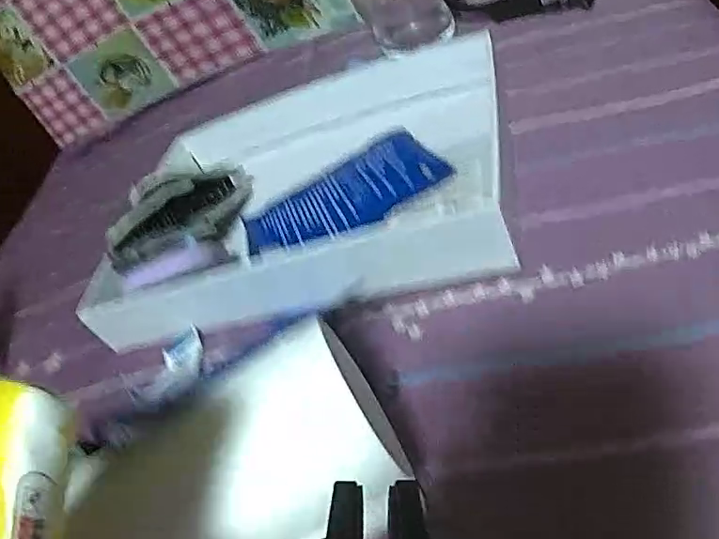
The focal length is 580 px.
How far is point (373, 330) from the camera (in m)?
0.275
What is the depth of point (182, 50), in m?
0.597
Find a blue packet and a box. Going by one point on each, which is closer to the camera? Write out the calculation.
Blue packet: pixel (394, 168), depth ≈ 33.1 cm
Box: pixel (435, 92), depth ≈ 38.2 cm
Comparison: 33.1 < 38.2
Closer to the camera: blue packet
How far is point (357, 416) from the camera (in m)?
0.181
